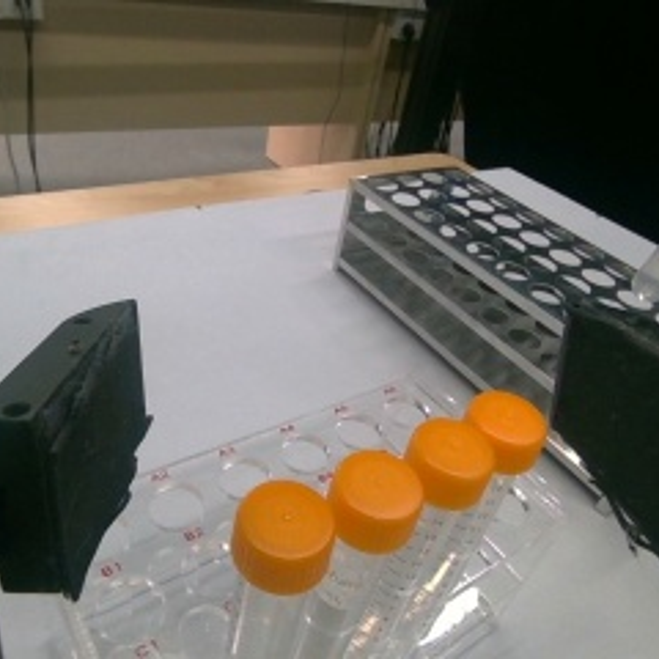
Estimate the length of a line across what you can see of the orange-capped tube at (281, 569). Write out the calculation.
Physical size ≈ 1.7 cm
Endpoints: (237, 569), (325, 569)
Apparent size = 325 - 237 = 88 px
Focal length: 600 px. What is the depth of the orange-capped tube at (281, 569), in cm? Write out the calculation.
Depth = focal length · physical size / apparent size = 600 · 1.7 / 88 = 11.6 cm
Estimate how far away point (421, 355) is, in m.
0.377
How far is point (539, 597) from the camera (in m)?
0.251
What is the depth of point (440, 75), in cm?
151.9
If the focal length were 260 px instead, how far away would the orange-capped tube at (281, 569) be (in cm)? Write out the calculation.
Depth = focal length · physical size / apparent size = 260 · 1.7 / 88 = 5.0 cm
